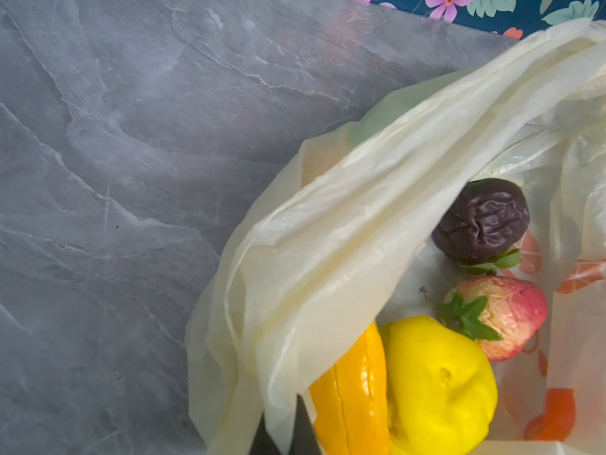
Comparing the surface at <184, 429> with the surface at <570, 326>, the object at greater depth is the surface at <570, 326>.
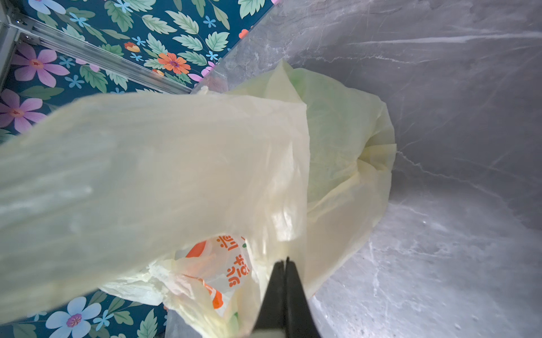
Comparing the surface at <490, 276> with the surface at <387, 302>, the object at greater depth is the surface at <387, 302>.
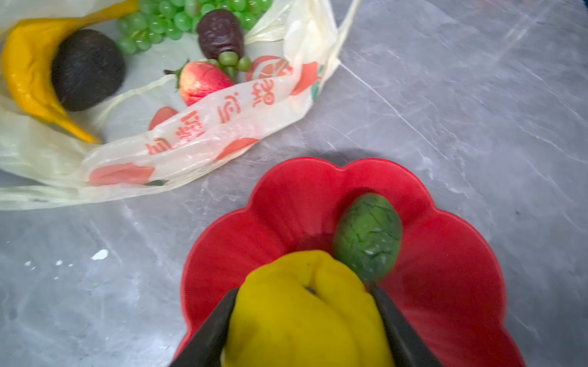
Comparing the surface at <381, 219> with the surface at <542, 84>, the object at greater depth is the surface at <542, 84>.
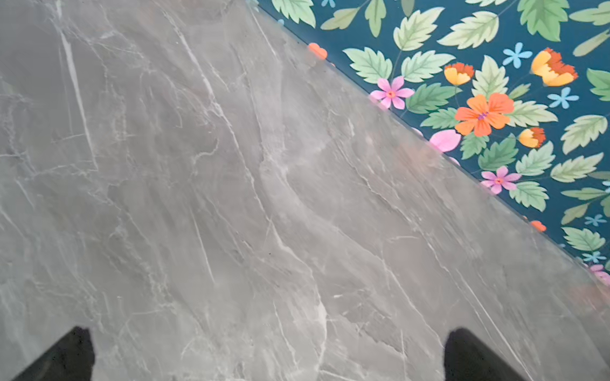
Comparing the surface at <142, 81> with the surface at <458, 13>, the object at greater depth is the surface at <458, 13>.
